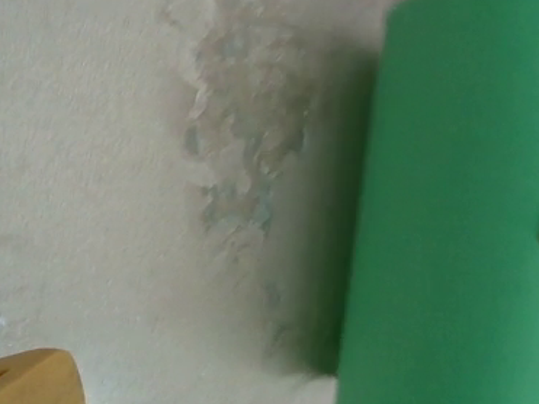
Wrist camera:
### How far must you still advance to be level with the green paper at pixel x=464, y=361?
a. 82 millimeters
b. 149 millimeters
a

### If I wanted my jaws lined up with the green paper, how far would I slide sideways?
a. left by 40 millimeters
b. right by 40 millimeters
b

